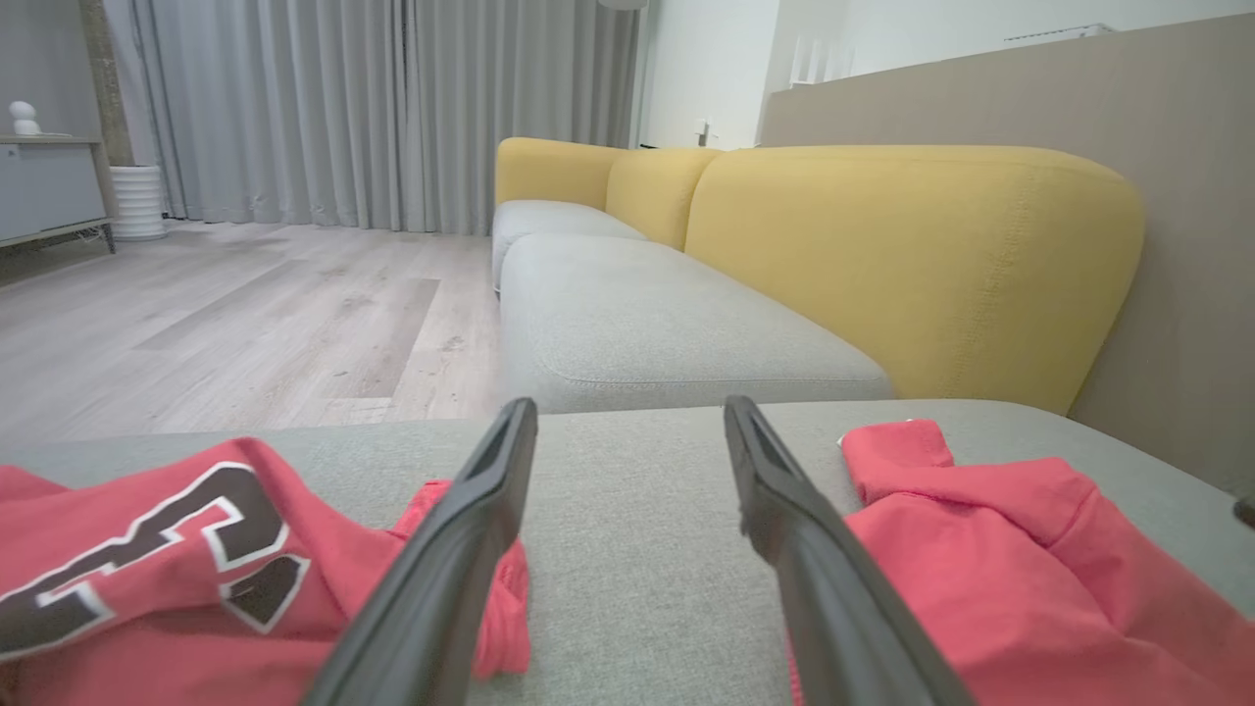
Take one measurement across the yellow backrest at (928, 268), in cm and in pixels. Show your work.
True span: about 109.8 cm
Edge pixels: (686, 243), (1127, 289)
Apparent span = sqrt((1127 - 686)^2 + (289 - 243)^2) = 443 px
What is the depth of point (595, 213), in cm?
224.8
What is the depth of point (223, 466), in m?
0.167
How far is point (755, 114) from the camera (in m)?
1.789
